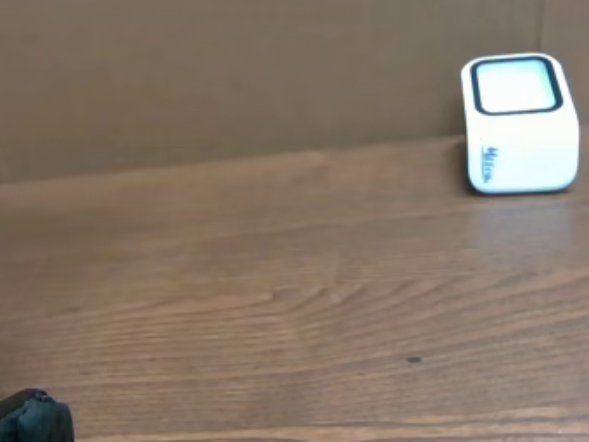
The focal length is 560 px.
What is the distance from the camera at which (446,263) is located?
15.95 inches

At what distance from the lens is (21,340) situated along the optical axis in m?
0.409

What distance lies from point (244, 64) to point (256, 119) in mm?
63

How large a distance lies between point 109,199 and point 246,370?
321 mm

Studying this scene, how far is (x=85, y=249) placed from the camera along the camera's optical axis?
512 millimetres

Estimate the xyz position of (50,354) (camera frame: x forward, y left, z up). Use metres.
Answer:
(0.389, 0.164, -0.091)

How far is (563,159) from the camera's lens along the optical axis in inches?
17.62

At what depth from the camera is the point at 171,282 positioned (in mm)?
442

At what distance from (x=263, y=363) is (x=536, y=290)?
18.5 centimetres

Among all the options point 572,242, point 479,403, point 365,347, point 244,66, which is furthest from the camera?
point 244,66

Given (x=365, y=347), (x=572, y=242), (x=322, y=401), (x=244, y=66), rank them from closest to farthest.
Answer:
(x=322, y=401) < (x=365, y=347) < (x=572, y=242) < (x=244, y=66)

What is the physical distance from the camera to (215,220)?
0.522 metres

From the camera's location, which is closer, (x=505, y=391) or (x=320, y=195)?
(x=505, y=391)

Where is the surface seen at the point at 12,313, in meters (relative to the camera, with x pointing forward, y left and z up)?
(0.442, 0.215, -0.071)

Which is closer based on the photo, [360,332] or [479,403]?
[479,403]

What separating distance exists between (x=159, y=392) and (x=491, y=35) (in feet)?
1.498

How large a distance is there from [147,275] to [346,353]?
0.191 meters

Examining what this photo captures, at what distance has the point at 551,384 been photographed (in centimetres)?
29.4

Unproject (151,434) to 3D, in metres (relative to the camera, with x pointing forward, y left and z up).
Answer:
(0.314, 0.079, -0.118)

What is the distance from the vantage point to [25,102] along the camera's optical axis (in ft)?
2.197

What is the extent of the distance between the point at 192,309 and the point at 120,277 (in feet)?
0.289

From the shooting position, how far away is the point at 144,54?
61.9 centimetres
